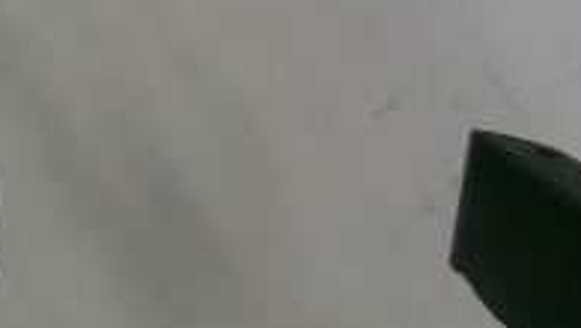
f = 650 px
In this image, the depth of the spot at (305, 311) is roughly 17.3 centimeters.
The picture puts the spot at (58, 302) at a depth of 15.9 centimeters.
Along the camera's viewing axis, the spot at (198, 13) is 16.2 centimeters out.
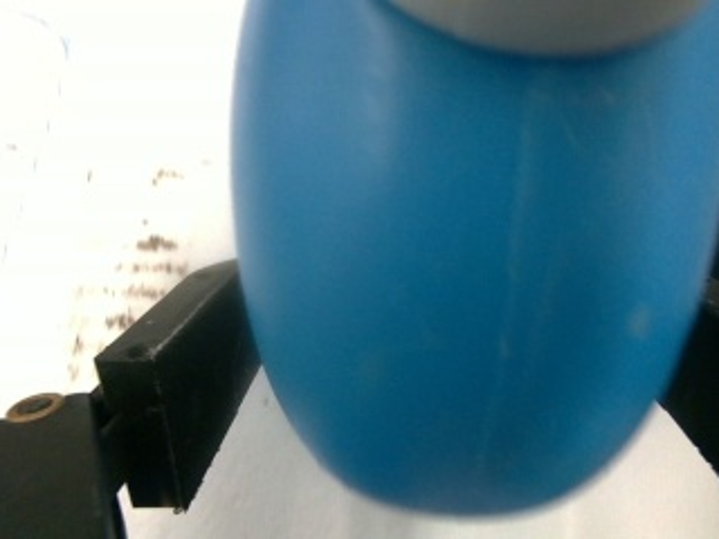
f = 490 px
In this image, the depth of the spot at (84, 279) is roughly 21.3 centimeters.
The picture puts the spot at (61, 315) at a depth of 20.9 centimeters.
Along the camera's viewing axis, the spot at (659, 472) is 18.4 centimeters out.
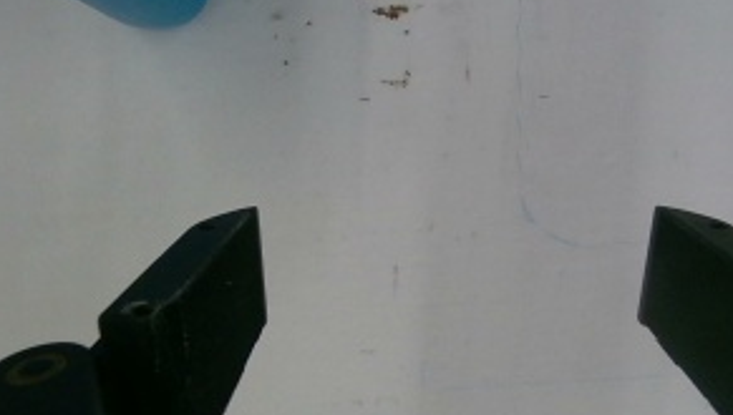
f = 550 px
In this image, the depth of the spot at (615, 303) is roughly 27.7 centimeters.
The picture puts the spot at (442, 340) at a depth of 28.0 centimeters.
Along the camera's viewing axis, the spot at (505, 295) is 27.7 centimeters out.
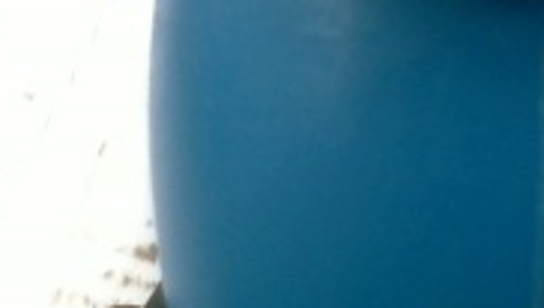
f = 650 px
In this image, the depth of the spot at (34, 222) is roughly 24.7 centimeters.
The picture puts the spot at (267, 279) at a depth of 6.2 centimeters.
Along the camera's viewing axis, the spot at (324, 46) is 5.7 centimeters out.
